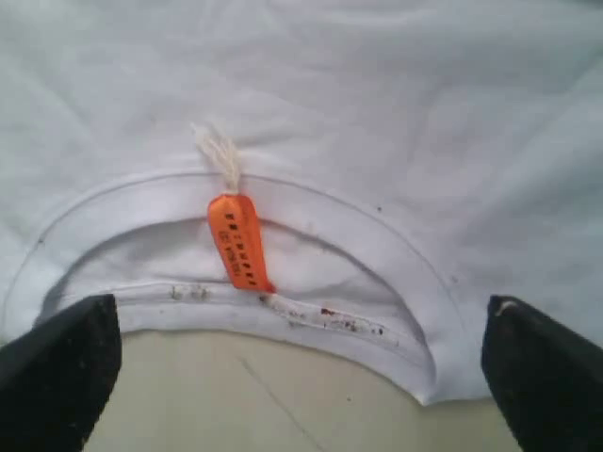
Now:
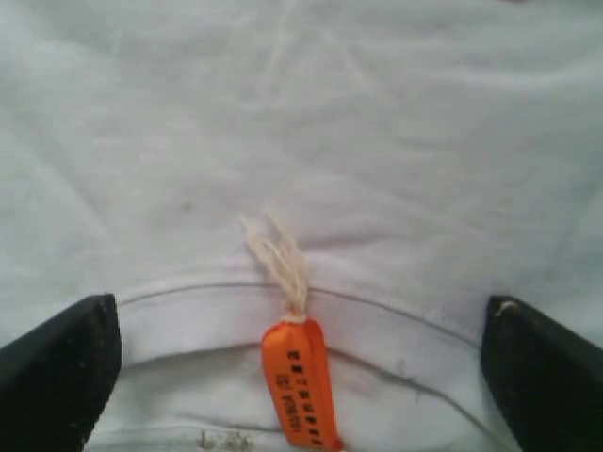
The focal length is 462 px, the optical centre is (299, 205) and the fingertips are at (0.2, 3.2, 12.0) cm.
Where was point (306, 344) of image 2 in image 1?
[239, 209]
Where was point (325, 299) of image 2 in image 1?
[255, 183]
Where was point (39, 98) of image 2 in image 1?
[35, 37]
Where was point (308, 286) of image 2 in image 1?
[241, 172]
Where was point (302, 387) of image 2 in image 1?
[238, 240]
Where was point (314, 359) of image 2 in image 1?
[246, 221]
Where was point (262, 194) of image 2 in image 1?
[206, 108]
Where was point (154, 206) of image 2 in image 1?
[127, 119]
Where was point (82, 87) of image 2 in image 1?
[67, 27]
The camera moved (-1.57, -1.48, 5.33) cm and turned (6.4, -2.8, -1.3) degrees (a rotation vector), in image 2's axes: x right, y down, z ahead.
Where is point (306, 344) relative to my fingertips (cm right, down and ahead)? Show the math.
Same point in image 1: (239, 209)
Lens distortion: small
Without the rotation = (239, 209) rotated by (-6.4, 2.8, 1.3) degrees = (261, 260)
Disparity in y = 260 - 344 = -84 px
Pixels from centre = 260 - 205 = 55 px
Depth = (focal length * move down - pixels from centre * move ahead) / disparity = (462 * (-1.48) - 55 * 5.33) / (-84) = (-683.76 - 293.15) / (-84) = -976.91 / (-84) = 11.6 cm
Right of the camera = (x - centre x) * depth / focal length = (306 - 299) * 11.6 / 462 = 0.2 cm
Down from the camera = (y - centre y) * depth / focal length = (344 - 205) * 11.6 / 462 = 3.5 cm
Offset = (right, down, depth) - fingertips = (0.2, 3.5, 11.6) - (0.2, 3.2, 12.0) = (0.0, 0.3, -0.4) cm
Is that point where the fingertips would close? yes
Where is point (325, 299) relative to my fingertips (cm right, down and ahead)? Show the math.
Same point in image 1: (255, 183)
Lens distortion: small
Without the rotation = (255, 183) rotated by (-6.4, 2.8, 1.3) degrees = (278, 234)
Disparity in y = 234 - 299 = -65 px
Pixels from centre = 234 - 205 = 29 px
Depth = (focal length * move down - pixels from centre * move ahead) / disparity = (462 * (-1.48) - 29 * 5.33) / (-65) = (-683.76 - 154.57) / (-65) = -838.33 / (-65) = 12.9 cm
Right of the camera = (x - centre x) * depth / focal length = (325 - 299) * 12.9 / 462 = 0.7 cm
Down from the camera = (y - centre y) * depth / focal length = (299 - 205) * 12.9 / 462 = 2.6 cm
Offset = (right, down, depth) - fingertips = (0.7, 2.6, 12.9) - (0.2, 3.2, 12.0) = (0.5, -0.6, 0.9) cm
Is that point where the fingertips would close? maybe
